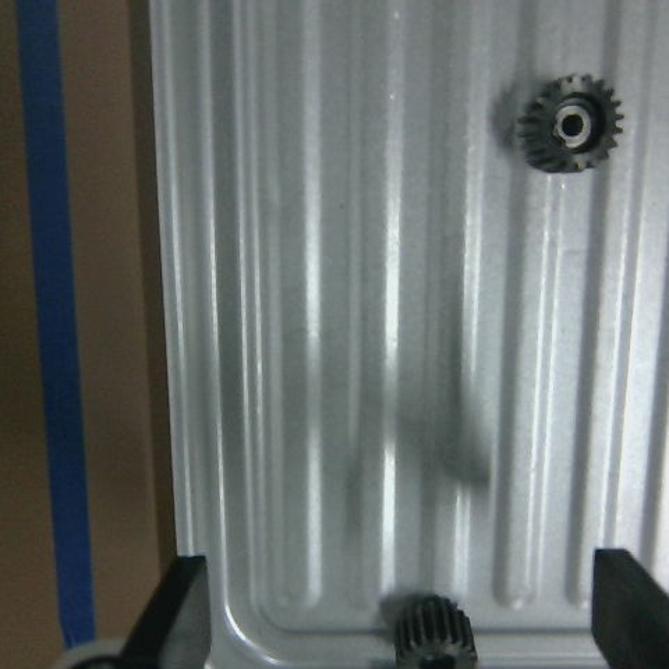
Which side of the ribbed metal tray at 462,368 is the small dark toothed gear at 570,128 on in the image, left or right?
(A) left (B) right
(B) right
In the image, to move the ribbed metal tray at 462,368 to the small dark toothed gear, is the direction down or up?
(A) up (B) down
(A) up
